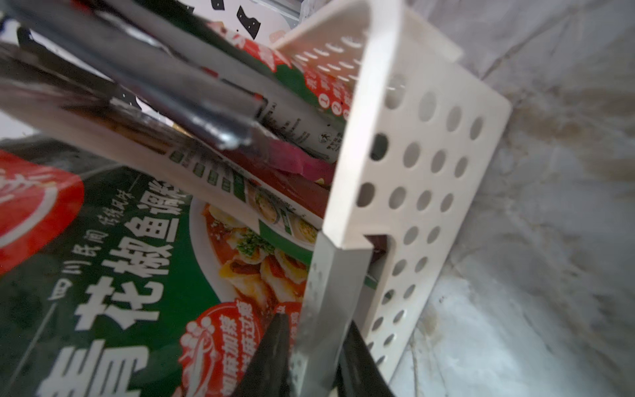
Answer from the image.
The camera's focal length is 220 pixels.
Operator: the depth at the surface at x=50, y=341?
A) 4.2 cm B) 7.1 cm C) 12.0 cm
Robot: B) 7.1 cm
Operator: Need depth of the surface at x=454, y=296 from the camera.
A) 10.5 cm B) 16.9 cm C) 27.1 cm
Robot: A) 10.5 cm
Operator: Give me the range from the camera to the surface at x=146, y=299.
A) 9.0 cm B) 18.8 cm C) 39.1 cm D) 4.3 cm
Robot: A) 9.0 cm
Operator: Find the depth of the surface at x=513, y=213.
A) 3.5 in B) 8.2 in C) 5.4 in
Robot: A) 3.5 in
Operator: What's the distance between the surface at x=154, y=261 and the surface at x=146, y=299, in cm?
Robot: 1.7 cm.
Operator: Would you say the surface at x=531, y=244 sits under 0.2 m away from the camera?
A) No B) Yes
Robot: B) Yes
